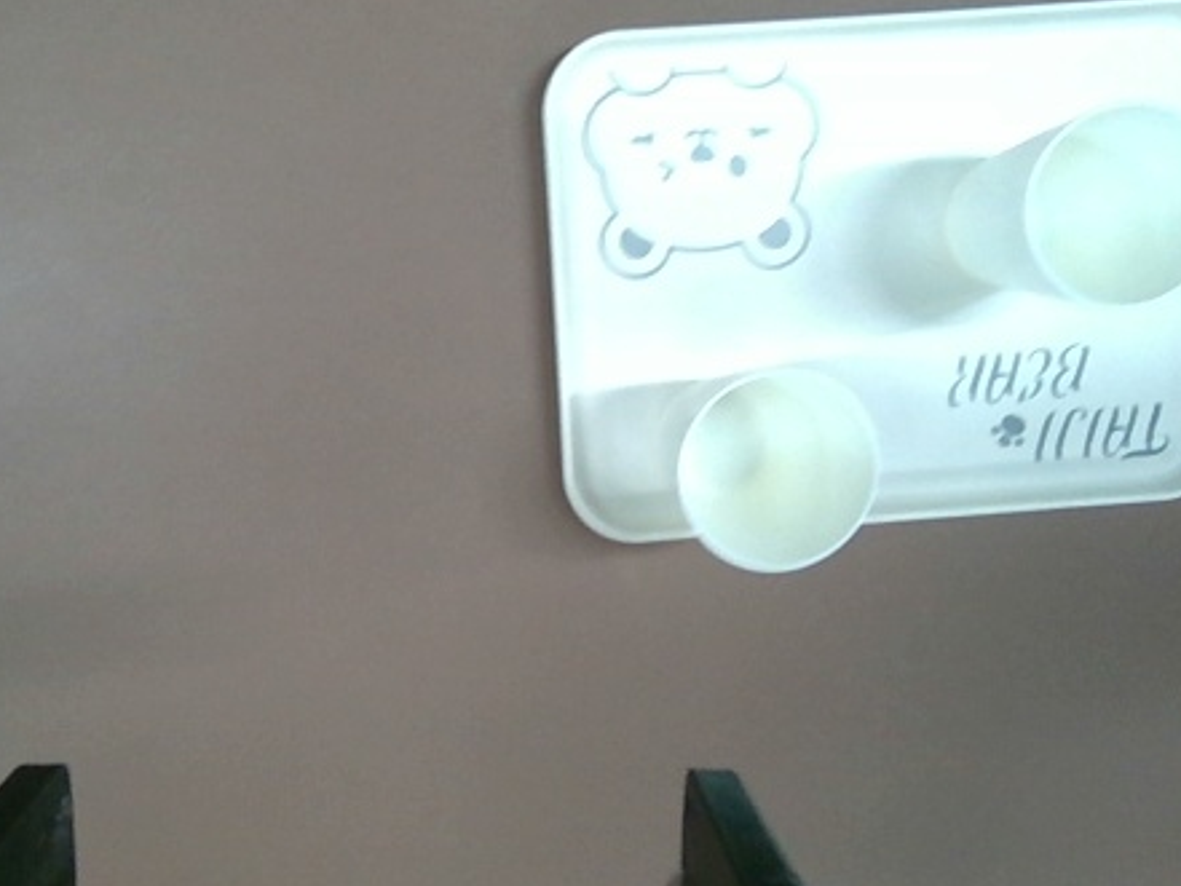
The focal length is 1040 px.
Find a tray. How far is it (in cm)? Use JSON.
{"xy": [794, 247], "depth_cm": 46.1}
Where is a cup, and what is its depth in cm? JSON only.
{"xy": [1104, 207], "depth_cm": 42.8}
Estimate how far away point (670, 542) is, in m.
0.480
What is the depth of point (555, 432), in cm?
47.1
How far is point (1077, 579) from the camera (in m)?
0.485
